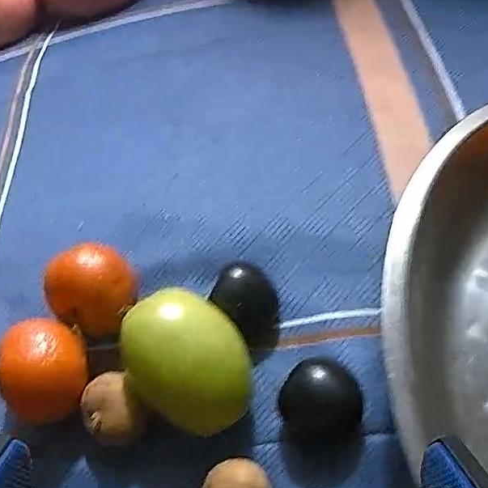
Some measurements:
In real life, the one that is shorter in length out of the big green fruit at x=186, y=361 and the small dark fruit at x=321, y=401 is the small dark fruit.
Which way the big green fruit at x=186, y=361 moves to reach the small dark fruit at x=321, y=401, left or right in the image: right.
